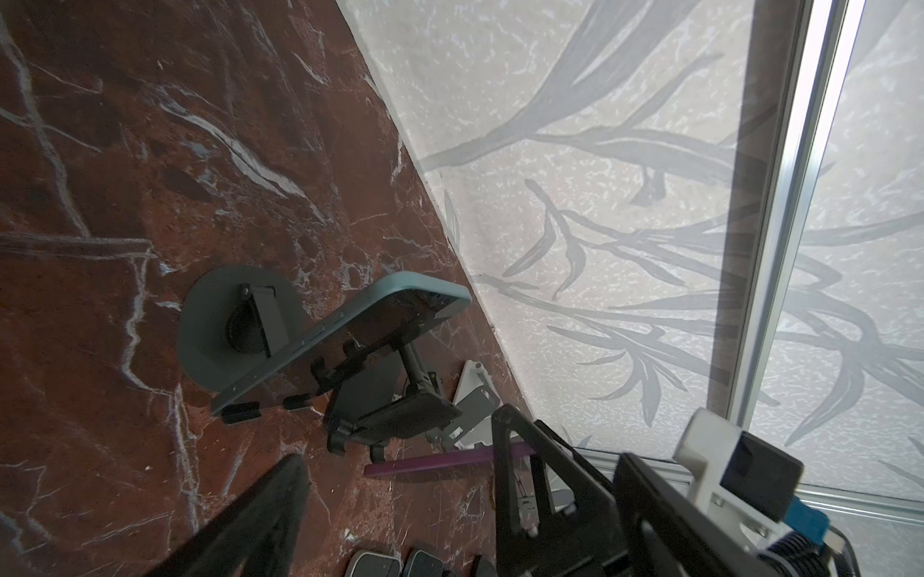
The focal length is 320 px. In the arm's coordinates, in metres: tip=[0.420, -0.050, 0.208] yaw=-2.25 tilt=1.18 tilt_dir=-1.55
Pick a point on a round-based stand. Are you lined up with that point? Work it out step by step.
Round-based stand: pixel (216, 317)
Spot straight below the gripper: (153, 415)
Offset right in the image ≈ 0.024 m
Offset up in the image ≈ 0.054 m
Image right, in the arm's axes = (cos(yaw), sin(yaw)) = (cos(-2.25), sin(-2.25)) = (-0.628, -0.778)
Image up, in the arm's axes = (-sin(yaw), cos(yaw)) = (0.778, -0.628)
Move = offset right × image right + offset up × image up = 0.024 × (-0.628, -0.778) + 0.054 × (0.778, -0.628) = (0.027, -0.053) m
Target = tip + move = (0.420, -0.050) + (0.027, -0.053) = (0.447, -0.103) m
Distance to move = √(0.027² + (-0.053)²) = 0.059 m
Lined up (within 0.02 m)? 0.059 ≥ 0.02, so no
